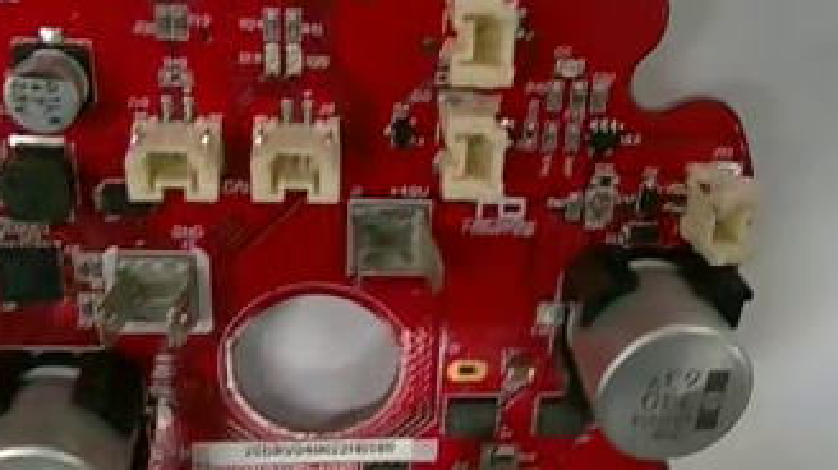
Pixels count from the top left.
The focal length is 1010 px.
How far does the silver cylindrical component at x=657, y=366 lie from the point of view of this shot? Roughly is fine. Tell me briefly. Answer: In camera coordinates, the silver cylindrical component at x=657, y=366 has a depth of 0.10 meters.
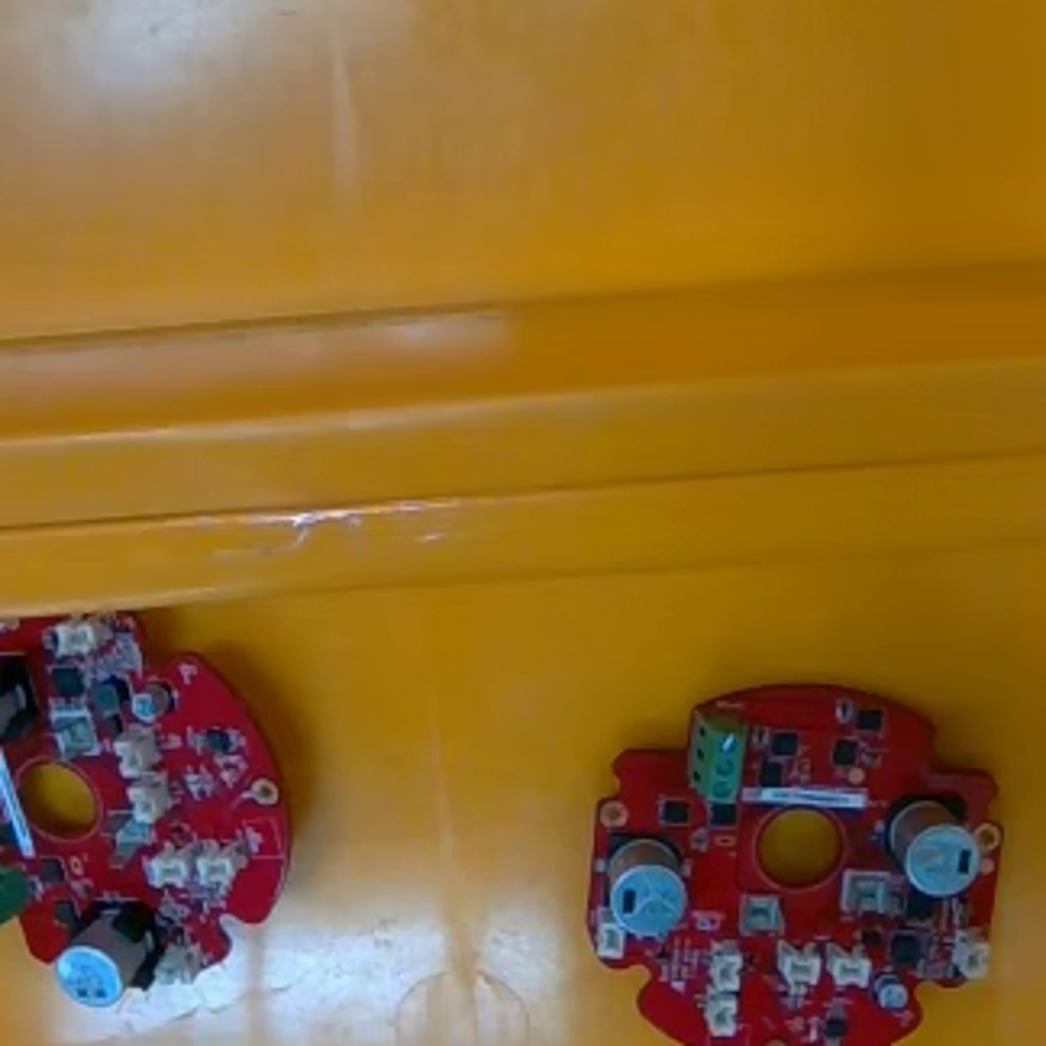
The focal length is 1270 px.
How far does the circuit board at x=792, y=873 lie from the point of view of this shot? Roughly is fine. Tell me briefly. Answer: In camera coordinates, the circuit board at x=792, y=873 has a depth of 0.29 meters.
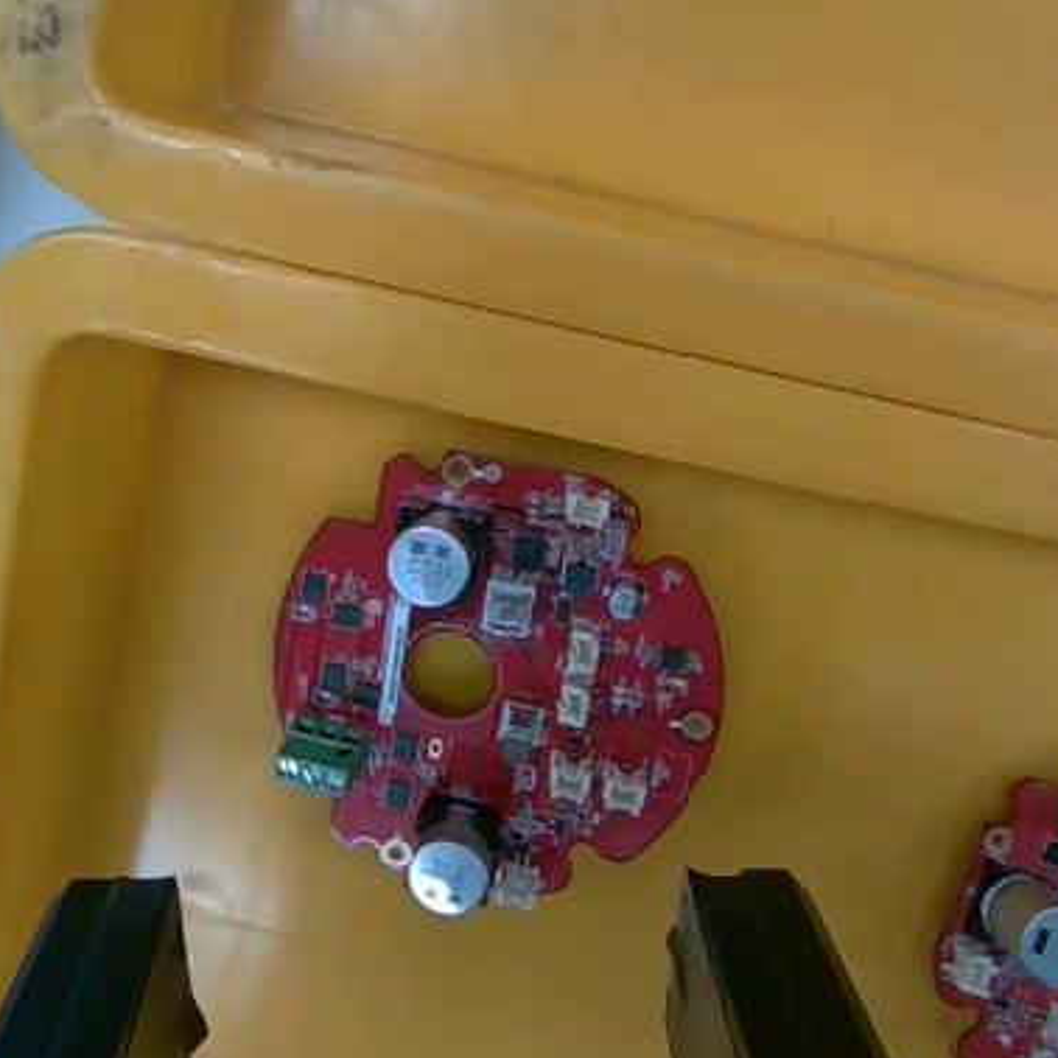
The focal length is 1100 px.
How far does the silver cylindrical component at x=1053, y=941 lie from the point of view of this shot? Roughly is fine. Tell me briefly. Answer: In camera coordinates, the silver cylindrical component at x=1053, y=941 has a depth of 0.21 meters.
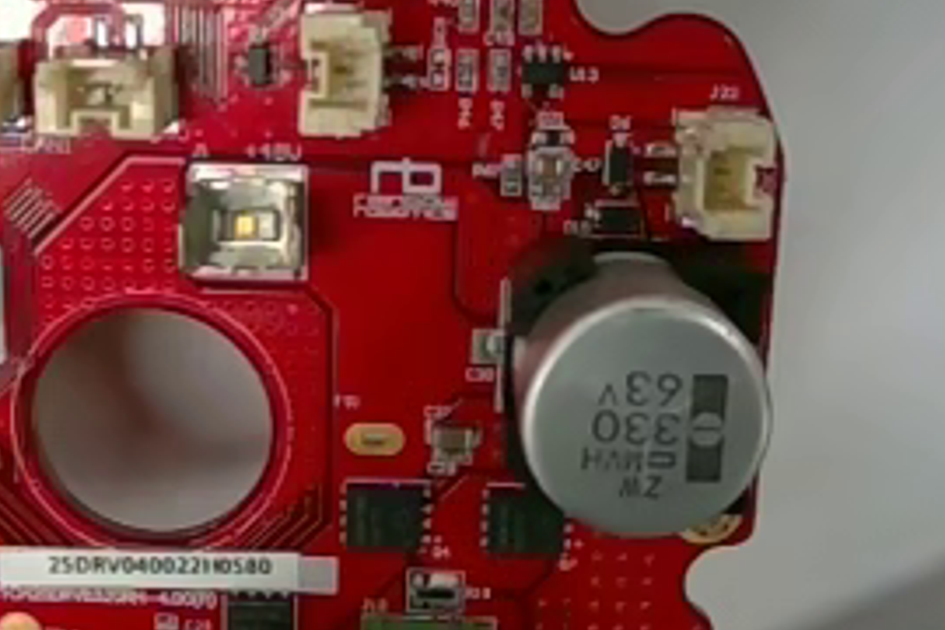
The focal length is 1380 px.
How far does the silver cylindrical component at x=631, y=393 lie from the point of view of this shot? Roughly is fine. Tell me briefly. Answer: In camera coordinates, the silver cylindrical component at x=631, y=393 has a depth of 0.09 meters.
